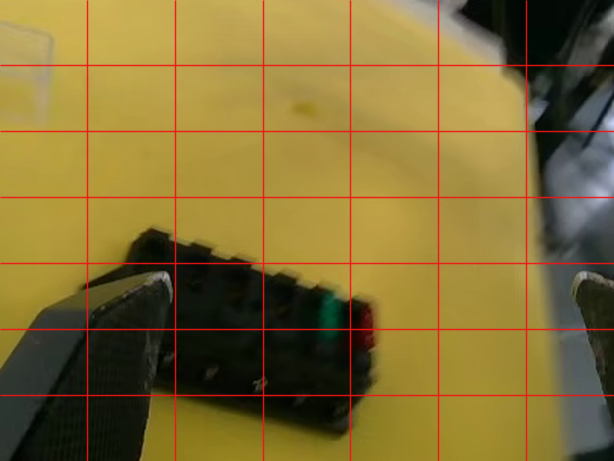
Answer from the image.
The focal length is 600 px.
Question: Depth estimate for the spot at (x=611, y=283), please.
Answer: about 92 mm

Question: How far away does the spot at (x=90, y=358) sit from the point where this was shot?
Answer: about 69 mm

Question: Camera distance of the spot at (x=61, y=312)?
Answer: about 74 mm

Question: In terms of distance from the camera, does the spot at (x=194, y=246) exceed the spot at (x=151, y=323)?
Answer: yep

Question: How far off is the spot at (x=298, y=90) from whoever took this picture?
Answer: about 369 mm

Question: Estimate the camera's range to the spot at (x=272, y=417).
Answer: about 200 mm

